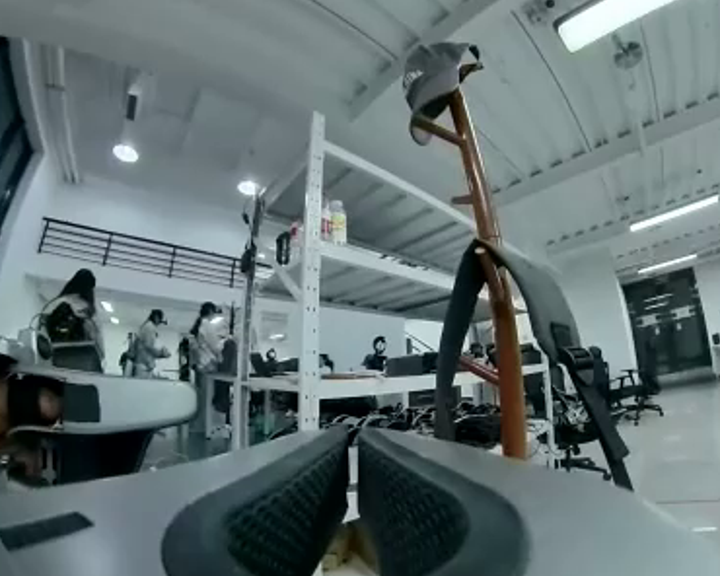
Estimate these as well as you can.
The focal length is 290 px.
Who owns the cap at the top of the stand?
Can't tell from the photo.

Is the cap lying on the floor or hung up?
The cap is hung up on top of a brown stand.

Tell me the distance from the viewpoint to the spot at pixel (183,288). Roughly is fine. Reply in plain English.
In this image, the depth of the spot at pixel (183,288) is roughly 17 ft.

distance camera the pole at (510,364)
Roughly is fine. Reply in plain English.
The pole at (510,364) has a depth from the camera of 1 ft.

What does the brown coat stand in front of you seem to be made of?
Wood, by its look.

